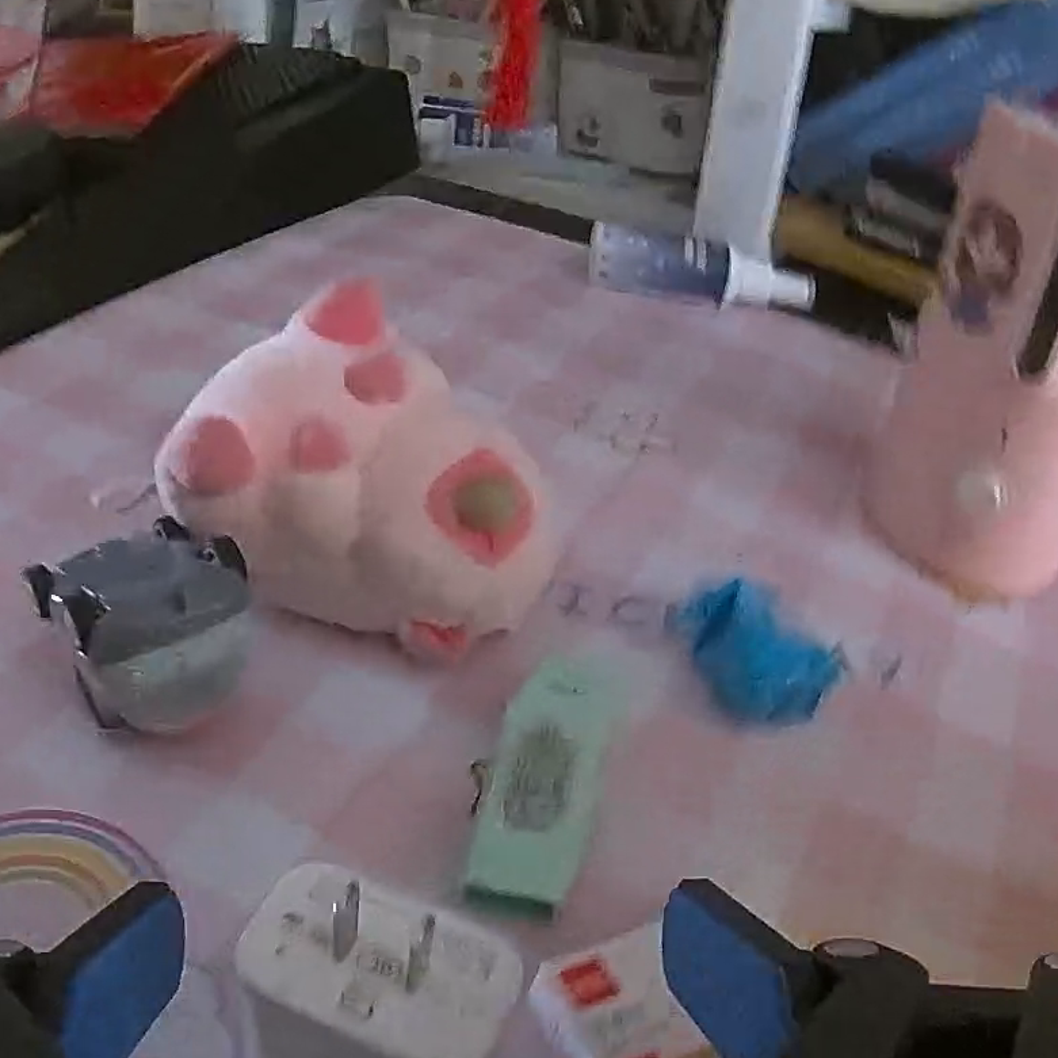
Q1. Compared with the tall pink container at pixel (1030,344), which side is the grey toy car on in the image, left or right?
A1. left

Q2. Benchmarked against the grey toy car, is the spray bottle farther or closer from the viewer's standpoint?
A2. farther

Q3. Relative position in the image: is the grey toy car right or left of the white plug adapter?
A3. left

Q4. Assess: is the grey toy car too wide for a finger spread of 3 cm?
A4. Yep.

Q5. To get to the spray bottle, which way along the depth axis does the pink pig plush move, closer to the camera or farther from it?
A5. farther

